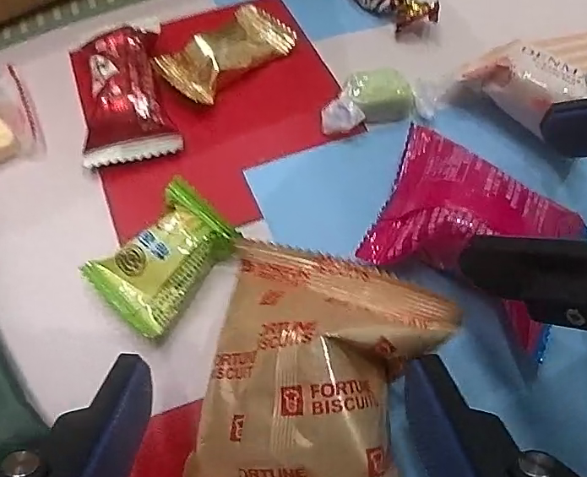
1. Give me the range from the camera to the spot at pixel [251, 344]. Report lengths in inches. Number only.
5.1
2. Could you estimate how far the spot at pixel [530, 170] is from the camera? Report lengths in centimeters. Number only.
18.9
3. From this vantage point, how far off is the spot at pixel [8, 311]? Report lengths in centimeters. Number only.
14.9
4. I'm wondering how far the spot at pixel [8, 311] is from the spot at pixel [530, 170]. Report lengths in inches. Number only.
7.7
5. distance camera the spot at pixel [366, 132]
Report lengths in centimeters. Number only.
18.9
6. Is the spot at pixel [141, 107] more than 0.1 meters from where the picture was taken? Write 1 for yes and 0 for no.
1
